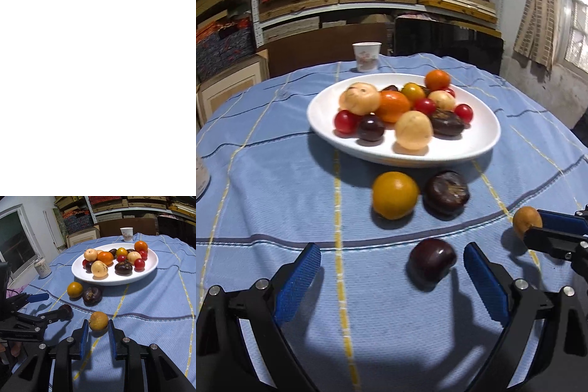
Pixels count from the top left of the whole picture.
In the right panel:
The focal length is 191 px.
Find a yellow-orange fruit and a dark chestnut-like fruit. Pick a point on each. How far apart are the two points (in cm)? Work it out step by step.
Yellow-orange fruit: at (395, 195), depth: about 13.8 cm
Dark chestnut-like fruit: at (446, 193), depth: about 15.3 cm
Gap across the image: about 4.3 cm
Depth gap = 15.3 - 13.8 = 1.5 cm
Straight-line distance = sqrt(gap across the image^2 + depth gap^2) = sqrt(4.3^2 + 1.5^2) = 4.6 cm
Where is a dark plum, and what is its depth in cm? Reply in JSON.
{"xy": [432, 260], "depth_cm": 11.3}
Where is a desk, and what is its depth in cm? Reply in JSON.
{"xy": [270, 182], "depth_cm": 17.7}
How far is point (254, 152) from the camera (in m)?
0.21
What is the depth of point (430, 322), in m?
0.11
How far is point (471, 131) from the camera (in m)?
0.24
